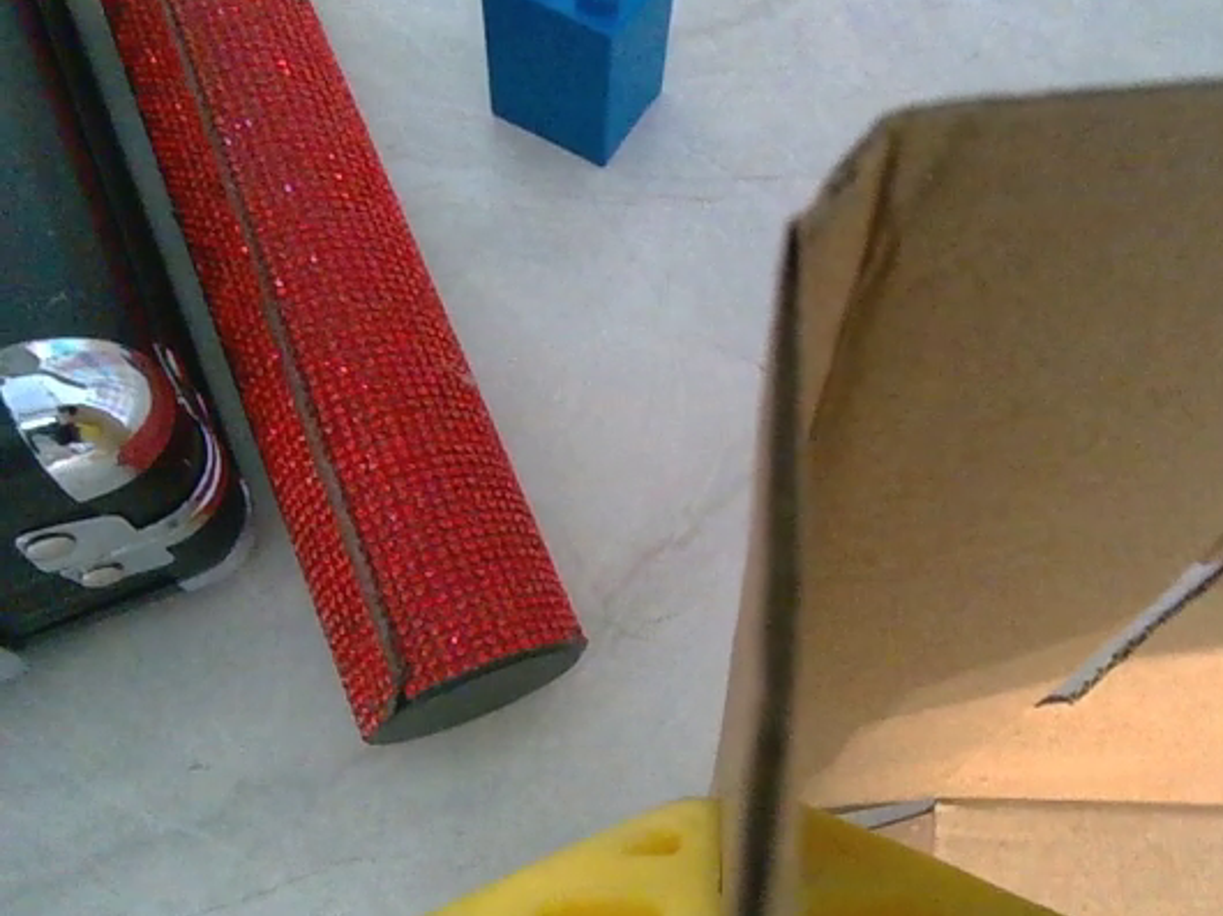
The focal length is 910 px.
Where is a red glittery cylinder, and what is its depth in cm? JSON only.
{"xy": [326, 344], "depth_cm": 14.9}
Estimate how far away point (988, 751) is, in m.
0.155
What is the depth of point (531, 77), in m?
0.206
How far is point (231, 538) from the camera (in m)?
0.153
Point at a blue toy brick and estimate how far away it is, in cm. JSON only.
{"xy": [580, 47], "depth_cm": 19.3}
